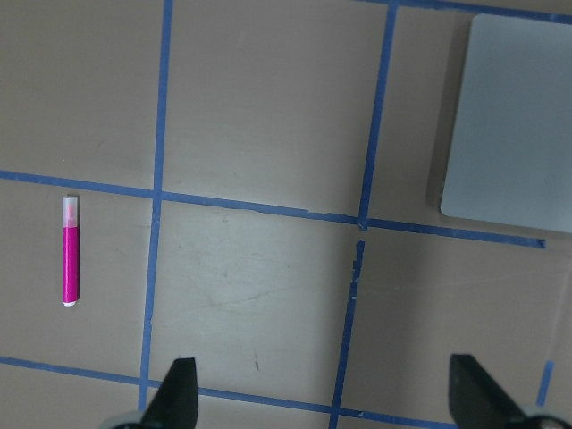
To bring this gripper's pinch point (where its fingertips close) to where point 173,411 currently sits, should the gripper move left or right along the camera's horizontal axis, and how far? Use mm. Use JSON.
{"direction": "left", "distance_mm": 45}

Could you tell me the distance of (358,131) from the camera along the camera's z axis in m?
0.461

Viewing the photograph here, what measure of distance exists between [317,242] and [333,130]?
12.9cm

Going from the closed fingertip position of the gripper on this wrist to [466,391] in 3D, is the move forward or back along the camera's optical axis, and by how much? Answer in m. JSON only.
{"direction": "back", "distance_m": 0.029}

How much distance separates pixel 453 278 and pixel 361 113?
217 millimetres

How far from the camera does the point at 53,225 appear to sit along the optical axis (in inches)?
19.56

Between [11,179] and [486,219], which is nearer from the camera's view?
[486,219]

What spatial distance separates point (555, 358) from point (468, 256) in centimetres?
16.4

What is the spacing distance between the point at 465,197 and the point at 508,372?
0.725 feet

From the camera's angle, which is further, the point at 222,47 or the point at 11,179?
the point at 11,179

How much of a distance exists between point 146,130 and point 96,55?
0.097 metres

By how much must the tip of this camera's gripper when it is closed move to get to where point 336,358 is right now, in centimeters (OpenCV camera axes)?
(4.6, 11.6, 34.3)

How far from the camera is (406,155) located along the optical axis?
1.514ft

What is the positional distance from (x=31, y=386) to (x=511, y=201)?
2.058ft

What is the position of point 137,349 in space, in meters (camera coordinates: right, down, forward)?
(-0.188, 0.165, 0.515)

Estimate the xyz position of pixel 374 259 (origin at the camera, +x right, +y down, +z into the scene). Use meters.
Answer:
(0.101, 0.050, 0.482)

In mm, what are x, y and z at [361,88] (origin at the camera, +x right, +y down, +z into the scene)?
(80, -140, 453)

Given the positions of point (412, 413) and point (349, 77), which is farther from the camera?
point (412, 413)

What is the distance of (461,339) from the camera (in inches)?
19.31

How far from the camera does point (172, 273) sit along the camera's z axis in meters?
0.498

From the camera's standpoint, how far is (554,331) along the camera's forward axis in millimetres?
482

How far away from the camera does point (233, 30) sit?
1.480 ft

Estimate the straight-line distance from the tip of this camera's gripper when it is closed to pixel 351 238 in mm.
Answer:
326

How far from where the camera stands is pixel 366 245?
480mm

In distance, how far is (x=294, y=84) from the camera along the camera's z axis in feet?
1.498
